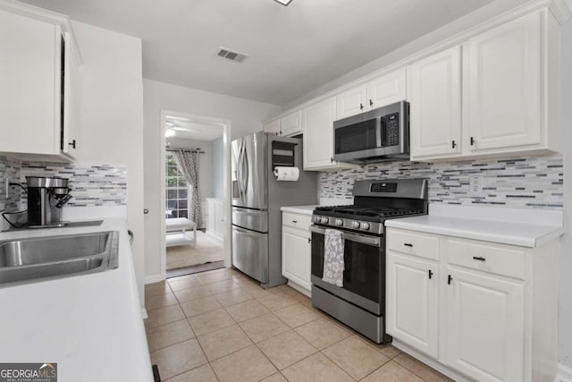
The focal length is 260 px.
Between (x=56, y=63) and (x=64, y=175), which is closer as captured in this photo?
(x=56, y=63)

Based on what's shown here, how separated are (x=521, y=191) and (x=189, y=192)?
22.0 feet

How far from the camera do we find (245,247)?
344 cm

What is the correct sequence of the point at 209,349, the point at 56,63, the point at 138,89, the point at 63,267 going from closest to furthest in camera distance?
the point at 63,267
the point at 56,63
the point at 209,349
the point at 138,89

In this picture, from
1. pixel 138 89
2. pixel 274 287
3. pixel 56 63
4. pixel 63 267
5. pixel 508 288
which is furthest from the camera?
pixel 274 287

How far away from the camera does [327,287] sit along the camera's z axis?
7.85 ft

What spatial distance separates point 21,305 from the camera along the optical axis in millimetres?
640

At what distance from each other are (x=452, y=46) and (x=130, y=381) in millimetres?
2398

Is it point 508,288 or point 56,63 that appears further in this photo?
point 56,63

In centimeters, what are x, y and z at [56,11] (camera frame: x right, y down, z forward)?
(-184, -144, 212)

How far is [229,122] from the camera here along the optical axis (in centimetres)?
391

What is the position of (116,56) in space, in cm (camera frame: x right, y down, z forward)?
(-151, -120, 236)

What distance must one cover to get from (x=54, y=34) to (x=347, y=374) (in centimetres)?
277

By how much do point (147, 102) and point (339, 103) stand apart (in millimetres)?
2397

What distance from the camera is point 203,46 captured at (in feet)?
8.55

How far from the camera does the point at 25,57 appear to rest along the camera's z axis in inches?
60.0

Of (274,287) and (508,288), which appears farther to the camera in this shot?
(274,287)

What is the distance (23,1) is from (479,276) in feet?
12.0

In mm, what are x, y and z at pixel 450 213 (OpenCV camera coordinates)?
(1338, 181, 2143)

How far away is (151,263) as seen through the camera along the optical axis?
3.32 meters

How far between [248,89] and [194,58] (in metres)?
0.96

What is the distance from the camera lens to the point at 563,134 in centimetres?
163

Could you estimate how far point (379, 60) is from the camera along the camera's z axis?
283cm
